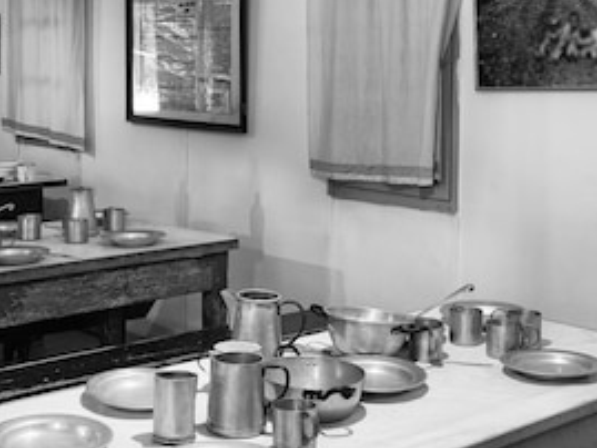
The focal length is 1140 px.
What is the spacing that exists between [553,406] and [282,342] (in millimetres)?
798

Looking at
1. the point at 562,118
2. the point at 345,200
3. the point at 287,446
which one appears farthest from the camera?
the point at 345,200

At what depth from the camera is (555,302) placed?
4.74 meters

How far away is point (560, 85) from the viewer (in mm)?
4621

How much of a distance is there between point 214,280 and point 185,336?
375mm

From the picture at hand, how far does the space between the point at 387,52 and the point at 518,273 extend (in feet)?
3.84

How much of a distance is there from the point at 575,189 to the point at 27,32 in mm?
4302

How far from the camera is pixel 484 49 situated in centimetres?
488

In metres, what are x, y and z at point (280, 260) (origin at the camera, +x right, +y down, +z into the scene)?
(-0.09, 0.19, 5.99)

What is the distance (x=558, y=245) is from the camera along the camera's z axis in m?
4.72

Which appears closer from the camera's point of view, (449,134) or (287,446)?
(287,446)

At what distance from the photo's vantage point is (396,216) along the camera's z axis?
17.6ft

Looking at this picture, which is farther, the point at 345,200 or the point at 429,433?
the point at 345,200

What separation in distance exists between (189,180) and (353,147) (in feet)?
4.81

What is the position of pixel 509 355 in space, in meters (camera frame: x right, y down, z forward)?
(0.63, 0.39, 3.43)

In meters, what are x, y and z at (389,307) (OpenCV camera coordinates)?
(0.43, 0.39, 5.44)

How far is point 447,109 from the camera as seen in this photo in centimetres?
506

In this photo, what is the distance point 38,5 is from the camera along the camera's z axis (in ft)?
24.4

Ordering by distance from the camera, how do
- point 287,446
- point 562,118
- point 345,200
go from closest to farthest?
point 287,446 < point 562,118 < point 345,200

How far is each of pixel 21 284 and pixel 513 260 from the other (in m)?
2.06

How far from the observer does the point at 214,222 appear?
253 inches

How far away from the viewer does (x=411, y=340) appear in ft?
11.2

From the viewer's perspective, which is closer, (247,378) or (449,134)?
(247,378)
